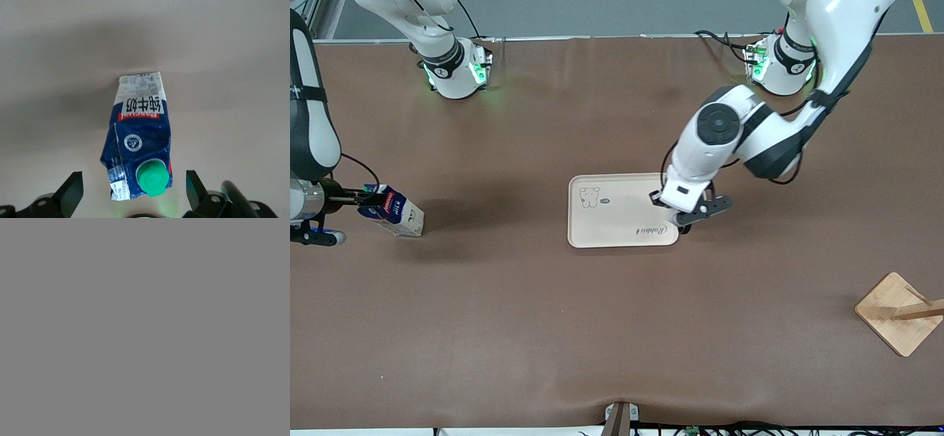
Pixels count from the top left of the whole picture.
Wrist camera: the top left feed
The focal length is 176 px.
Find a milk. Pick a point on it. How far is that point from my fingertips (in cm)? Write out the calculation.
Where the fingertips would meet: at (134, 173), depth ~ 16.4 cm
Milk: at (141, 136), depth ~ 17.6 cm
Forward = object depth - fingertip depth = 17.6 - 16.4 = 1.2 cm
Right of the fingertips ~ 0.6 cm
Down from the fingertips ~ -3.3 cm
Total distance = sqrt(forward**2 + right**2 + down**2) = sqrt(1.2**2 + 0.6**2 + (-3.3)**2) = 3.6 cm
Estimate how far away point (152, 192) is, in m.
0.171
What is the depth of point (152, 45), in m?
0.302
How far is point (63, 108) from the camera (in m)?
0.355
